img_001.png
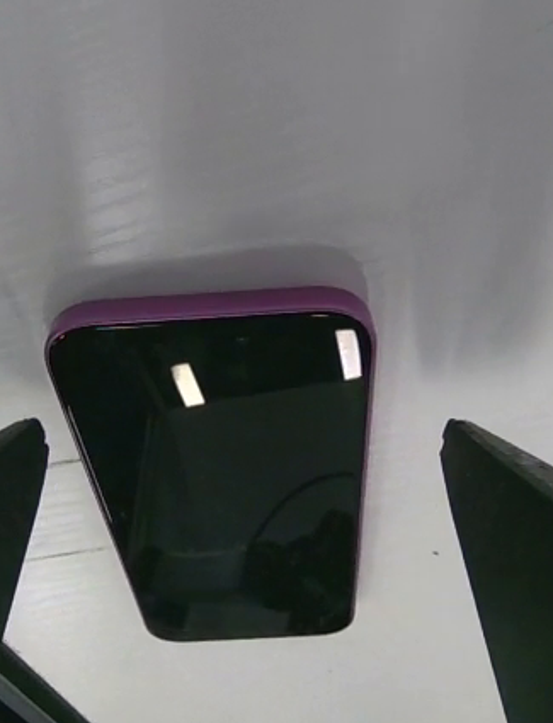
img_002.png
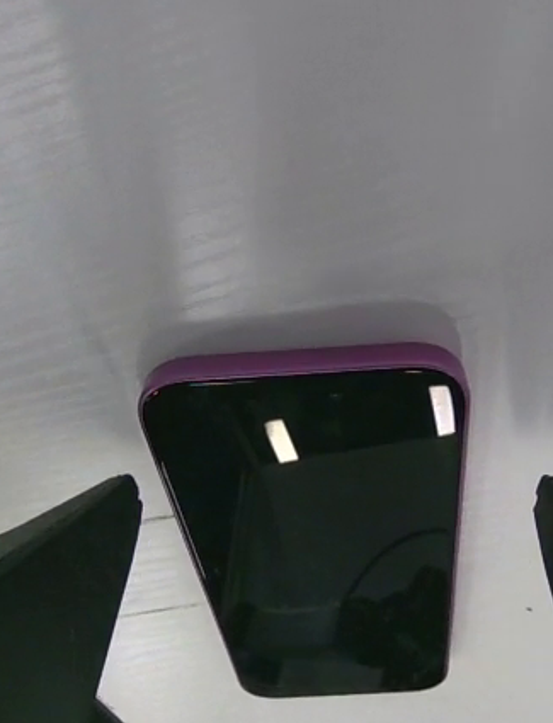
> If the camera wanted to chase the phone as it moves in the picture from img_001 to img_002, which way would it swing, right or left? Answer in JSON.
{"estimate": "right"}
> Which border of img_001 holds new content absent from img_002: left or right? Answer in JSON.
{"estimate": "right"}
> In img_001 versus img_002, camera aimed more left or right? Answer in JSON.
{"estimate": "right"}
